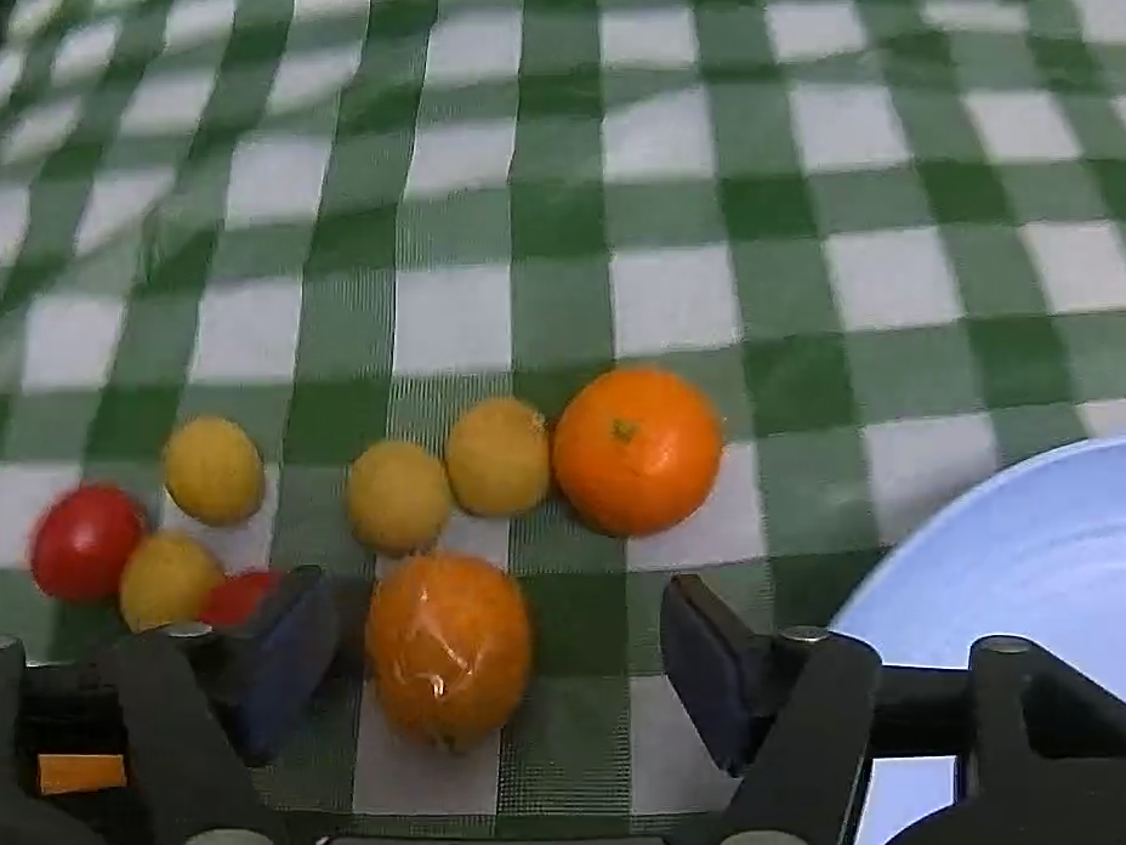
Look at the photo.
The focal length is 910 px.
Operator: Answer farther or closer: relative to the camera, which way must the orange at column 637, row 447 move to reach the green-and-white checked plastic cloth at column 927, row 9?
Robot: farther
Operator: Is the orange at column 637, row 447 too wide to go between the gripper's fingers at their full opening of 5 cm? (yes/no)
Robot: no
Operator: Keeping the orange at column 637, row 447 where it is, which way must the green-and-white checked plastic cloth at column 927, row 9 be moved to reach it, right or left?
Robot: left
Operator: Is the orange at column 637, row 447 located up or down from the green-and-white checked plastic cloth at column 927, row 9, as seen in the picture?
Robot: down
